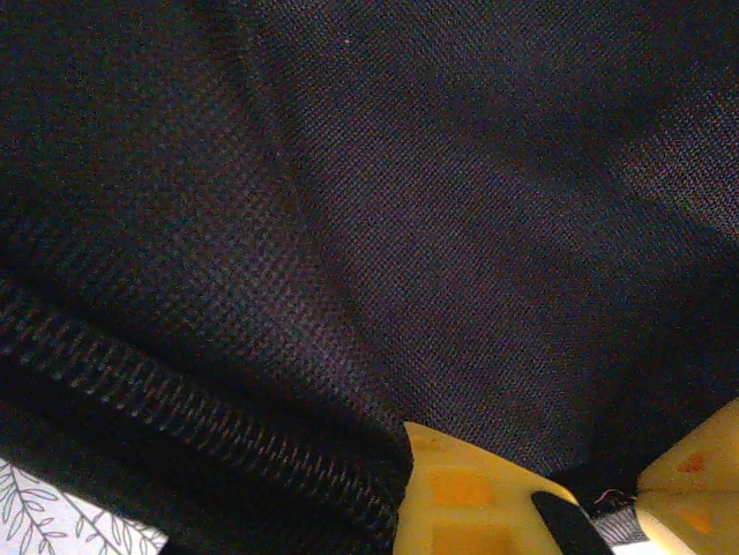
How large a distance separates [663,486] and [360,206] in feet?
0.310

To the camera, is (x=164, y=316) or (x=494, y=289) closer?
(x=164, y=316)

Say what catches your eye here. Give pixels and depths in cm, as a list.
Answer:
- grey strap (618,528): 10.5 cm

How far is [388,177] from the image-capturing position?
0.113 meters

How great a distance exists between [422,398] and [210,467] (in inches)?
2.29

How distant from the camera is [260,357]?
0.071 metres

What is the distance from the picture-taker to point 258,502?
0.064 metres

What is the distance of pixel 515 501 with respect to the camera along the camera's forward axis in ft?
0.205

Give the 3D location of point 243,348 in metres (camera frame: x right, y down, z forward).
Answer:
(-0.020, 0.011, 0.070)

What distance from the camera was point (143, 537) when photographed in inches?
5.44

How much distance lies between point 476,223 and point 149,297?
0.264 feet

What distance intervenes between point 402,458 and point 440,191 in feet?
0.222

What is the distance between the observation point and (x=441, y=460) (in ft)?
0.241

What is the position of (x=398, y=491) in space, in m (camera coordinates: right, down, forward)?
(0.004, 0.033, 0.068)

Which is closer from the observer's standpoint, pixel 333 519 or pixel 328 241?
pixel 333 519

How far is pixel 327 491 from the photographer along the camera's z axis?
64mm

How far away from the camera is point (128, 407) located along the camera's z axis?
0.200 ft
